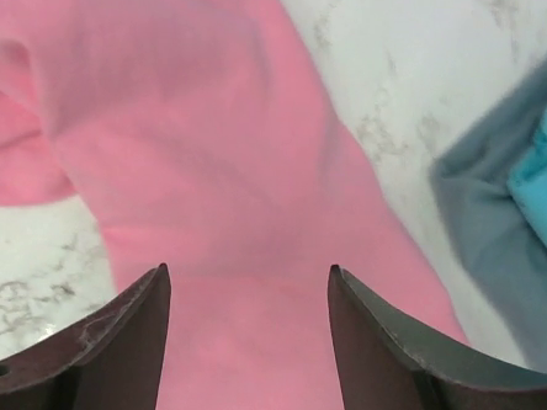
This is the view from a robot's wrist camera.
how far is the point at [446, 360] from the point at [378, 69] in real life
A: 29.2 cm
B: 4.4 cm
C: 15.6 cm
D: 8.3 cm
A
What's the distance to the point at [536, 32] from the camera position?
A: 38.6 cm
B: 67.7 cm
A
What's the camera's distance to the point at [192, 294]?
A: 47.0 cm
B: 19.8 cm
C: 30.5 cm
C
Now find how far the point at [536, 32] is from the point at [192, 294].
A: 72.5 cm
B: 345.5 cm
C: 158.3 cm
D: 33.2 cm
D
Pick the farther one: the point at [446, 360] or the point at [375, 218].
A: the point at [446, 360]
B: the point at [375, 218]
B
Estimate the camera's range to the point at [96, 366].
A: 8.0 cm
B: 12.1 cm
C: 5.3 cm
A
How far does the point at [378, 69] lie from the point of view of this shot?
A: 58.4 cm
B: 34.3 cm
C: 168.8 cm
D: 99.3 cm
B
Less than 60 cm between the lens and the point at [408, 36]?
A: Yes
B: No
A
